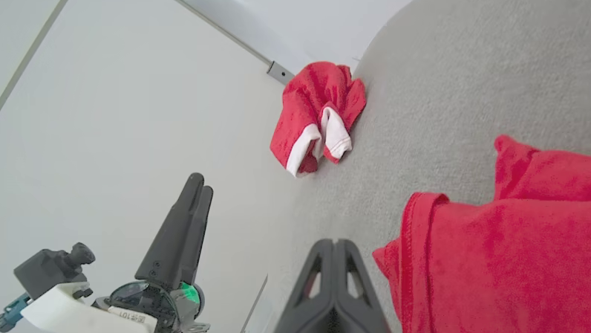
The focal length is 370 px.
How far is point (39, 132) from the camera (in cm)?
78.2
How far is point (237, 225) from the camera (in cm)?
100.4
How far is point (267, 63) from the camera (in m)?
1.071
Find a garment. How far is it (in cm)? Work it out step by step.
Location: (324, 97)
Opposite edges: (306, 172), (332, 63)
Apparent size = sqrt((332 - 306)^2 + (172 - 63)^2) = 112 px
Physical size ≈ 14.1 cm
Depth = focal length * physical size / apparent size = 370 * 14.1 / 112 = 46.6 cm
